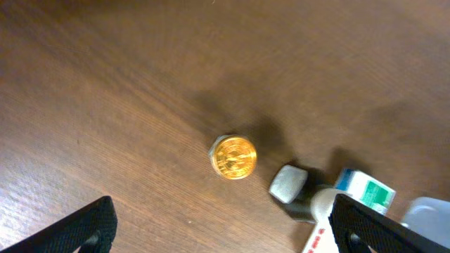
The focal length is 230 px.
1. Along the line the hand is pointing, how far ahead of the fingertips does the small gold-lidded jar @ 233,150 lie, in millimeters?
108 millimeters
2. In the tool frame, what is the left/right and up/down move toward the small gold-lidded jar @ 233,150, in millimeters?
Right by 7 millimeters / down by 39 millimeters
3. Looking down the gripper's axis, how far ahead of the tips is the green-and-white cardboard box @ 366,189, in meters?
0.122 meters
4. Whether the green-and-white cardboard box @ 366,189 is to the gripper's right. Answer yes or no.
Yes
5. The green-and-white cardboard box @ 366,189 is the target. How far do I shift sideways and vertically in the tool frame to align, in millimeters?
Right by 154 millimeters / down by 98 millimeters
